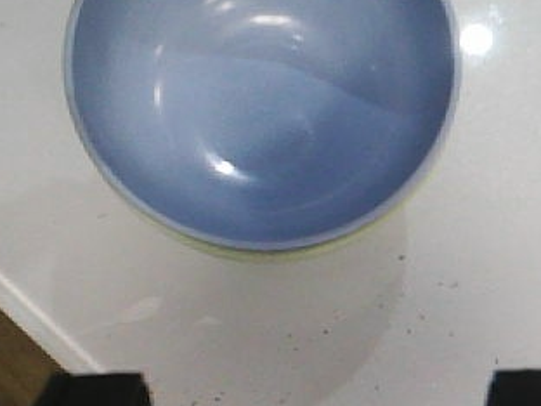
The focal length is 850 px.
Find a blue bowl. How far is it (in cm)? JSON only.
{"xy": [260, 51], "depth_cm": 34.6}
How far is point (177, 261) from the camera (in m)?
0.340
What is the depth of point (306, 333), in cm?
32.9
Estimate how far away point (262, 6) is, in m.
0.340
